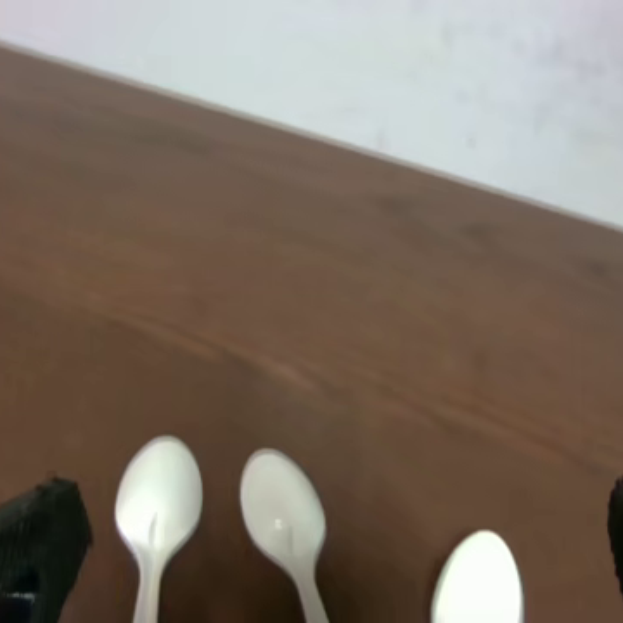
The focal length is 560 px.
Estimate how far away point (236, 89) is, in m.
0.586
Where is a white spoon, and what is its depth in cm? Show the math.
Position in the image: (158, 504)
Opposite edges: (118, 529), (192, 529)
Span in pixels = 192 − 118 = 74 px
Actual span ≈ 3.1 cm
Distance = focal length × actual span / span in pixels = 560 × 3.1 / 74 = 23.5 cm
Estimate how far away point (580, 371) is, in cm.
39.9
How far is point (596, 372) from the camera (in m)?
0.401
